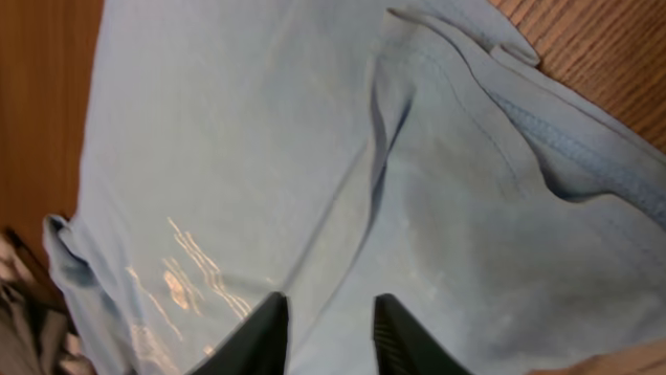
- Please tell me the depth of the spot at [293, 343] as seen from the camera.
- 24.3 centimeters
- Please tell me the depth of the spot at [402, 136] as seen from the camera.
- 15.7 centimeters
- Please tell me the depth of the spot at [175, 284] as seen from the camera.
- 31.8 centimeters
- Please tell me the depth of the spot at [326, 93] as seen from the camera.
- 17.3 centimeters
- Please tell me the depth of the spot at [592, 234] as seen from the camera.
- 12.7 centimeters
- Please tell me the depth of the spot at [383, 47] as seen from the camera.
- 15.0 centimeters
